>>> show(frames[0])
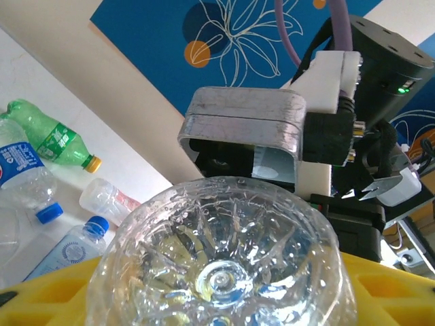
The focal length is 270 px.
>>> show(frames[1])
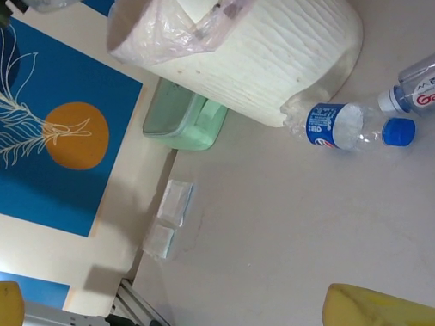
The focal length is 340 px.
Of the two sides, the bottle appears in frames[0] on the left.
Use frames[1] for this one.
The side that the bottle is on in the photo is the right.
